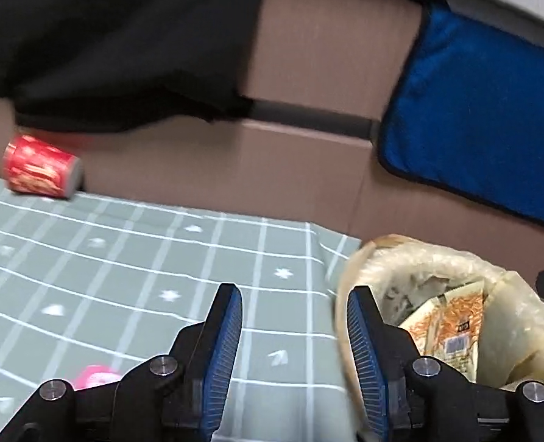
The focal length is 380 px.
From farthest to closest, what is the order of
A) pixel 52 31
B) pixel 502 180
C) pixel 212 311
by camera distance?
pixel 502 180 → pixel 52 31 → pixel 212 311

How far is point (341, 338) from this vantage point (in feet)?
0.950

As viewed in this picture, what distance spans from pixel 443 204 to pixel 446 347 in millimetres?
167

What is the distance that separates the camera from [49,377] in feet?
0.728

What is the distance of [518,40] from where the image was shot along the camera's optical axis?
288 millimetres

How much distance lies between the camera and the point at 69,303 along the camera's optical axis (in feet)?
0.928

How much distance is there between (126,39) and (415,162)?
0.319 meters

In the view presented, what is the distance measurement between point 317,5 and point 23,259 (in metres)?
0.370

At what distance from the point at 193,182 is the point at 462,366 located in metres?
0.341

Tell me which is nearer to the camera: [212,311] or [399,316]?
[212,311]

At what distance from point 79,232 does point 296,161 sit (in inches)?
9.58

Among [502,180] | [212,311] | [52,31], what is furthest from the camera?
[502,180]

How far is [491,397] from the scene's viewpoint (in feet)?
0.222

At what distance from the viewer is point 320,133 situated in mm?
377

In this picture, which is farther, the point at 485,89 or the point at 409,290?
the point at 409,290

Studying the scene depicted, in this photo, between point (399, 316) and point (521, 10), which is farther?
point (399, 316)

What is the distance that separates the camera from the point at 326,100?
1.157 feet

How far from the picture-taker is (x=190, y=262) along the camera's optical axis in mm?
351

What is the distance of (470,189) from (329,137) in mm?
176

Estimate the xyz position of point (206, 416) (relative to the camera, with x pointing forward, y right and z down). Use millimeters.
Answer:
(71, -14, 41)

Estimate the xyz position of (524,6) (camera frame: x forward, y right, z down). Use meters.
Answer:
(0.251, 0.238, -0.201)

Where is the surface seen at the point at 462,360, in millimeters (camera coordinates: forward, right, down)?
(309, 180, 137)

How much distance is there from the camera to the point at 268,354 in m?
0.279
